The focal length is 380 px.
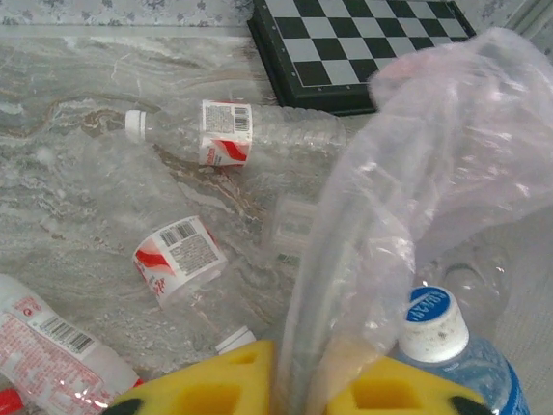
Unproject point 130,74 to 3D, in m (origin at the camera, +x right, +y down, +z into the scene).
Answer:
(-0.172, -0.156, 0.454)

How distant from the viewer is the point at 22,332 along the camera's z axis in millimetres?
258

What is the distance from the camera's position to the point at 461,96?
0.365ft

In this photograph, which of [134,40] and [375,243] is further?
[134,40]

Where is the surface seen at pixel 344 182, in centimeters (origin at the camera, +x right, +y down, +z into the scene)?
(1.6, -0.6, 8.8)

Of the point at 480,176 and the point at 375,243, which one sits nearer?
the point at 375,243

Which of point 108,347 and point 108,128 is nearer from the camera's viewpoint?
point 108,347

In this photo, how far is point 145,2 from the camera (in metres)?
0.489

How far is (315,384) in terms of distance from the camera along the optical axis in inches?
2.69

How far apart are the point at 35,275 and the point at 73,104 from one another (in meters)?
0.191

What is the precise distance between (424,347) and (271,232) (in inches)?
8.13

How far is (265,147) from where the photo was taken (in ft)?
1.297

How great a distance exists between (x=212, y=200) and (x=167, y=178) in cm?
5.2

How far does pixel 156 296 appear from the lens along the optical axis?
315 millimetres

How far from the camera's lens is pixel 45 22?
0.476m

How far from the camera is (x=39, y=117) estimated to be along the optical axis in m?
0.401

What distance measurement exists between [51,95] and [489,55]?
43.6 cm
